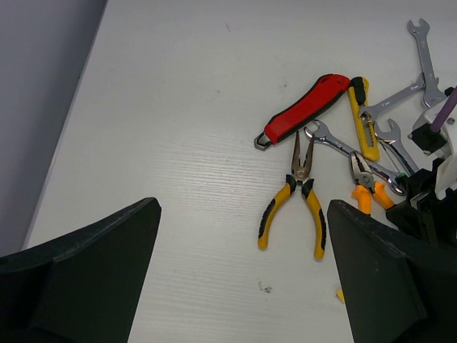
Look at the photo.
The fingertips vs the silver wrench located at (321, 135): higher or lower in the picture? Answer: lower
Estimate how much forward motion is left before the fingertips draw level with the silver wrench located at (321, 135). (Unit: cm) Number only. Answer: 22.1
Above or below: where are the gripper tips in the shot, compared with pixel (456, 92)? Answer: below
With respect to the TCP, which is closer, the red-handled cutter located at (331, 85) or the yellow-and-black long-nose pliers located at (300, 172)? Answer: yellow-and-black long-nose pliers
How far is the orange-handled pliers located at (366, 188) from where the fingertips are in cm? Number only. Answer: 29.4
